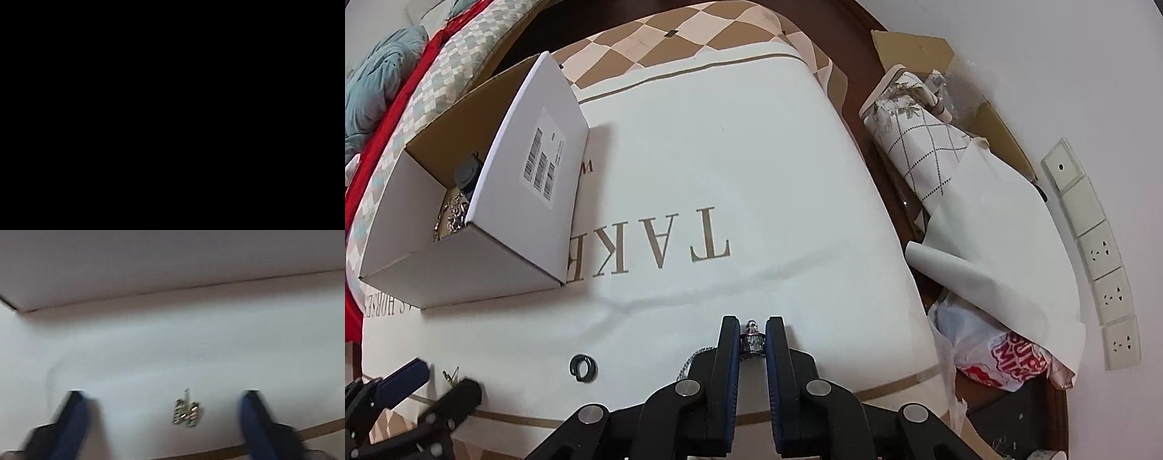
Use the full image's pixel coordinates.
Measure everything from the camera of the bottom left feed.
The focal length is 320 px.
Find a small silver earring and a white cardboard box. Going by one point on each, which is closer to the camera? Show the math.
Small silver earring: at (186, 410), depth: about 12.5 cm
White cardboard box: at (150, 240), depth: about 10.1 cm
Depths: 10.1 < 12.5
Answer: white cardboard box
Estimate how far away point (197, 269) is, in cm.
12.7
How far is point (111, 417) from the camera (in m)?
0.126
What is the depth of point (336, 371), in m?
0.127
